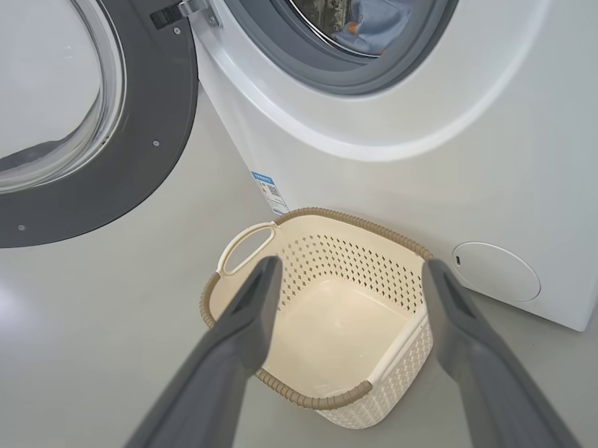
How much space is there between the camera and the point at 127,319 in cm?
70.4

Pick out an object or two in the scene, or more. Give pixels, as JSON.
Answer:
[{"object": "basket", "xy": [319, 401]}]

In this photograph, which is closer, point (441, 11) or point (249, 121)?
point (441, 11)

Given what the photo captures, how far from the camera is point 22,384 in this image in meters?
0.675

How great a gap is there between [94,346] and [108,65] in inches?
19.79

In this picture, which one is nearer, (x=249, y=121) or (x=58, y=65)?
(x=58, y=65)

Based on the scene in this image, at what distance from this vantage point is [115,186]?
20.35 inches

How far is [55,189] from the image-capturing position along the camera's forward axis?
1.583 ft

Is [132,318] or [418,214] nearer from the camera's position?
[418,214]

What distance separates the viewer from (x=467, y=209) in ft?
1.153

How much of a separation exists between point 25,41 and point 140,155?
173 millimetres

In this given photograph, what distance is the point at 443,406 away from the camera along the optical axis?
383mm

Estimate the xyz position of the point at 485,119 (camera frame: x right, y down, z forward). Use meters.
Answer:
(0.153, -0.087, 0.270)

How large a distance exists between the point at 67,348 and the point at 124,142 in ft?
1.480

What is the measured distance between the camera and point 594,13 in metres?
0.175

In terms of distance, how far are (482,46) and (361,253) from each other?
312mm

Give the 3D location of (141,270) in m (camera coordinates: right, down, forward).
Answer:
(-0.342, 0.100, 0.811)

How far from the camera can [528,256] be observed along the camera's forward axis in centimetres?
33.6
